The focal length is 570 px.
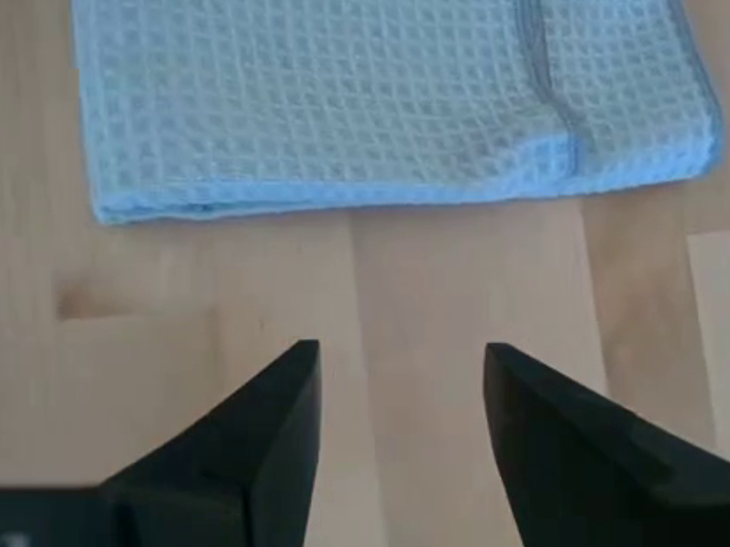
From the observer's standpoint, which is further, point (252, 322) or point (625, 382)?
point (625, 382)

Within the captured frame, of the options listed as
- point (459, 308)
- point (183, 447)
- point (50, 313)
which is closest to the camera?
point (183, 447)

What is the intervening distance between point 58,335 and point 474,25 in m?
0.18

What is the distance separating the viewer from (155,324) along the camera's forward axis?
7.05 inches

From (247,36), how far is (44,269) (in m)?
0.10

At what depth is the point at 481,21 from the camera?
8.44 inches

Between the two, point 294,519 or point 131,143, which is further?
point 131,143

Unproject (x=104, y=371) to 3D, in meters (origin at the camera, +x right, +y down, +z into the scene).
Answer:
(-0.080, 0.030, 0.174)

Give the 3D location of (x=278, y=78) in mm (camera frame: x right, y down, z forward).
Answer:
(-29, -66, 193)

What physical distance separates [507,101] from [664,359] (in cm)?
11.7

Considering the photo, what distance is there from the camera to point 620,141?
0.22m

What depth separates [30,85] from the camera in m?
0.18

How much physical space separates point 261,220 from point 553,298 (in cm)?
11.1

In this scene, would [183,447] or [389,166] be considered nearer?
[183,447]

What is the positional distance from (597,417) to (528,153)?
5.78 inches

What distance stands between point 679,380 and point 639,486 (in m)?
0.19

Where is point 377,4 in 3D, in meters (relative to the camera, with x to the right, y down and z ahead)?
(0.004, -0.096, 0.205)

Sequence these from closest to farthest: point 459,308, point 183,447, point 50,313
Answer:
point 183,447 → point 50,313 → point 459,308

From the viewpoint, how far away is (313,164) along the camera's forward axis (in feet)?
0.62

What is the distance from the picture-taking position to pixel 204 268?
18.4 cm

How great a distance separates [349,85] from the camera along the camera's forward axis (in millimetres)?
199

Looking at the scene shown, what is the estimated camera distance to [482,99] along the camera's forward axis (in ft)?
0.69

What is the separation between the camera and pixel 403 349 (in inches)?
7.84
